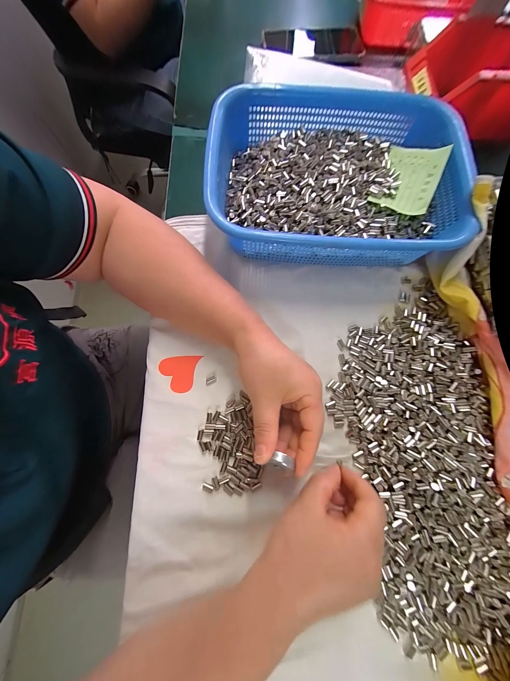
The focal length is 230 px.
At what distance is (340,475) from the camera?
0.663 ft

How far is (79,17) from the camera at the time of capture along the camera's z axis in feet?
1.58

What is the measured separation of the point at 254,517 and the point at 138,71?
38.11 inches

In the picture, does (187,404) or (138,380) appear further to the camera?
(138,380)

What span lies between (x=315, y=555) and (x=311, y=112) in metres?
0.44

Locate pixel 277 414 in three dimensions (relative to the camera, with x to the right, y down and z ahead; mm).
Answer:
(19, 62, 191)

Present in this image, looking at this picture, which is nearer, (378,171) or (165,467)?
(165,467)

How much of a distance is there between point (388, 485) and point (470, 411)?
11.3 centimetres

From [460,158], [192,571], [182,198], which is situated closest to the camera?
[192,571]

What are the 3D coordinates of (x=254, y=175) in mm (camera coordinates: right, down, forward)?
(-1, -202, 278)

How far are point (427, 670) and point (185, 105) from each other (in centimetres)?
72.2

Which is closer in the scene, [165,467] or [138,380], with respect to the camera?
[165,467]

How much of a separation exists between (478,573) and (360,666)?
0.13 metres

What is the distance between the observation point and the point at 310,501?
184mm

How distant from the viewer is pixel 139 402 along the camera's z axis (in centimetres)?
43.2

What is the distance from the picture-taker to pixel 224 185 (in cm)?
28.9

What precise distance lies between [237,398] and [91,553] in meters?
0.35

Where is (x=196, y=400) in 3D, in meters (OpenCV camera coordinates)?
(-0.065, 0.066, 0.250)

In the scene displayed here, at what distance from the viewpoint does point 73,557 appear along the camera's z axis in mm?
330

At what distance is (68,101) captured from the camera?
67.0cm

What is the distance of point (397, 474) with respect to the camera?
227mm

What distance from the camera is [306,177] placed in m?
0.27

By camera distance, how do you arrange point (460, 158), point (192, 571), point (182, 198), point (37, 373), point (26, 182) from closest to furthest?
point (26, 182) → point (37, 373) → point (192, 571) → point (460, 158) → point (182, 198)
